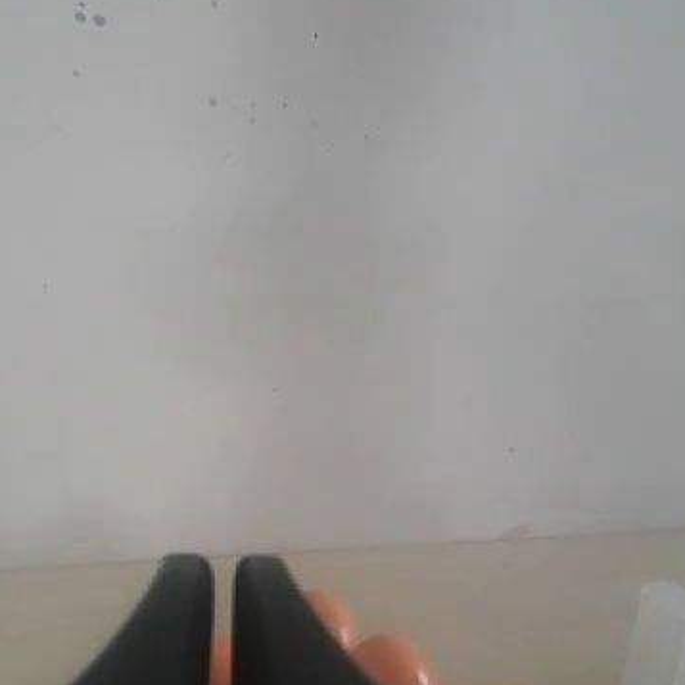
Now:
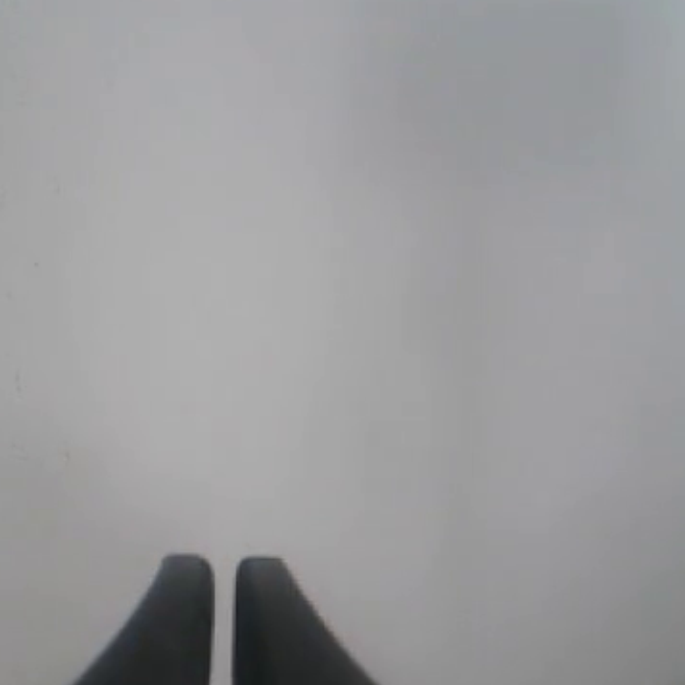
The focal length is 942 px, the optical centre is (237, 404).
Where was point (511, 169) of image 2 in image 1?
out of view
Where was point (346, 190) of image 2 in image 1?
out of view
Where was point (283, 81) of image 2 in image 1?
out of view
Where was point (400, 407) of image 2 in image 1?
out of view
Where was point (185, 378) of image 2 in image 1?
[512, 56]
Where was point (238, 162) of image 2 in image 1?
out of view
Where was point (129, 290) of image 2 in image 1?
out of view
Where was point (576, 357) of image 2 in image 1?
out of view
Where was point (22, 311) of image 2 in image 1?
out of view
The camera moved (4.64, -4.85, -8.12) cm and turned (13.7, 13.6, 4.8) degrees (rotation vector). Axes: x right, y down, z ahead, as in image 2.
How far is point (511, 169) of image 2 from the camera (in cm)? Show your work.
Match in image 1: out of view, so can't triangulate
Estimated depth: about 76.0 cm
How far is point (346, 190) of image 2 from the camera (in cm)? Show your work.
Match in image 1: out of view, so can't triangulate
Estimated depth: about 70.2 cm
